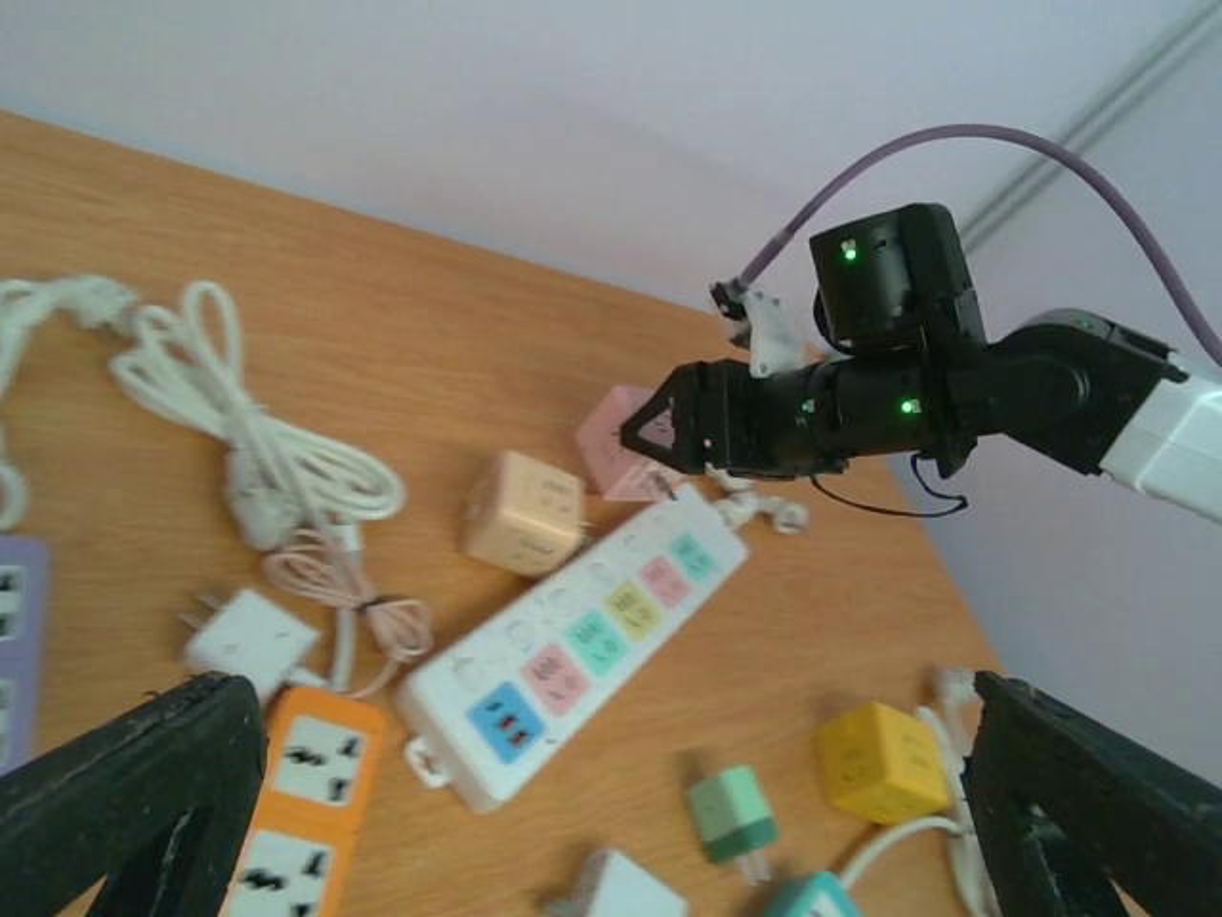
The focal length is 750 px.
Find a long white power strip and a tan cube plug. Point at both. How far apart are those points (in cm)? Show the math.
Long white power strip: pixel (493, 705), depth ≈ 39.1 cm
Tan cube plug: pixel (524, 511), depth ≈ 44.8 cm
Gap in the image plane ≈ 9.8 cm
Depth gap = 44.8 - 39.1 = 5.7 cm
Distance = √(gap in the image plane² + depth gap²) = √(9.8² + 5.7²) = 11.3 cm
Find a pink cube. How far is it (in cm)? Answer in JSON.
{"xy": [625, 476], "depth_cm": 51.8}
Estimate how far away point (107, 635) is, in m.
0.339
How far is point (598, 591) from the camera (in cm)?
48.0
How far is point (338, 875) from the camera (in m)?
0.306
